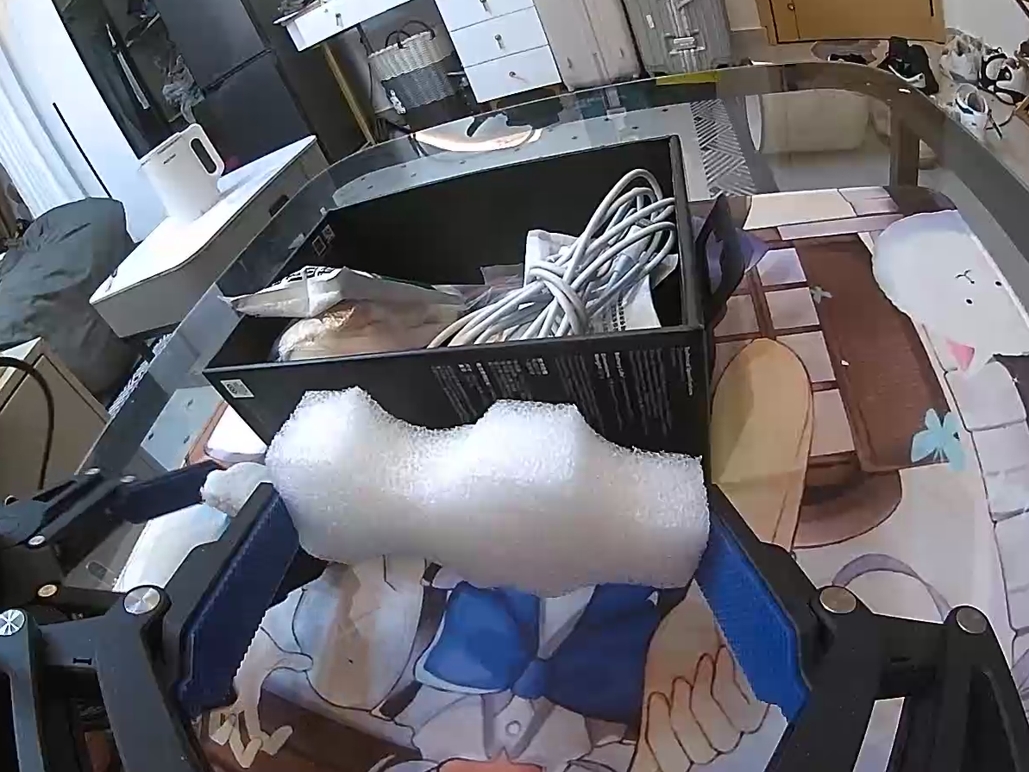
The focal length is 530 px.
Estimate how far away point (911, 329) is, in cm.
17.0
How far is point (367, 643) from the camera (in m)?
0.160
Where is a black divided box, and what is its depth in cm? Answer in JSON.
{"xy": [638, 386], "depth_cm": 13.3}
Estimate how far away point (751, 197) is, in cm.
27.1
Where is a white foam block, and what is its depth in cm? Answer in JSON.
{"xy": [523, 499], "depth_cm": 9.6}
